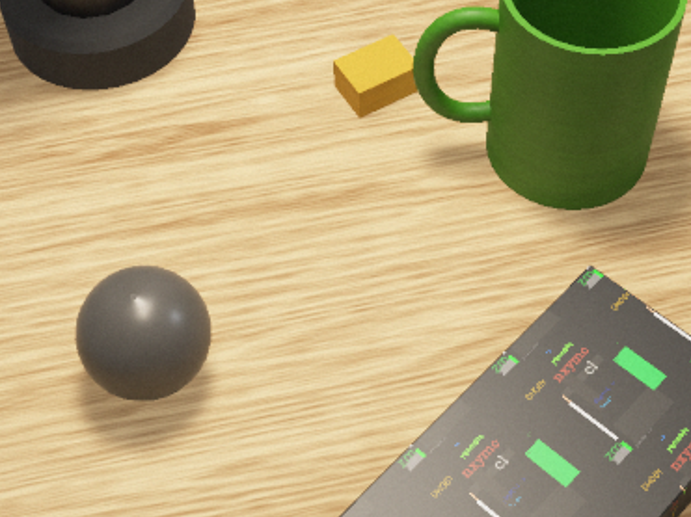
depth from camera for the box at <542, 480>
(in cm) A rough figure will do. Format: JSON

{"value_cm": 51}

Which is closest to the camera between the mug at <563, 93> and the block at <375, 75>? Format: JSON

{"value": "mug"}

Is the spot at pixel <414, 400> out past 40cm from the camera? Format: JSON

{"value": true}

Does the camera see the spot at pixel <114, 384> from a shorter distance than the spot at pixel <403, 95>? Format: JSON

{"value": true}

Check whether the distance from the camera to the spot at pixel <475, 17> exceeds 90cm. Format: JSON

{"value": false}

Estimate how far from the lens the spot at pixel <313, 497> is. (in cm) A rough figure will do. Format: JSON

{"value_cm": 55}

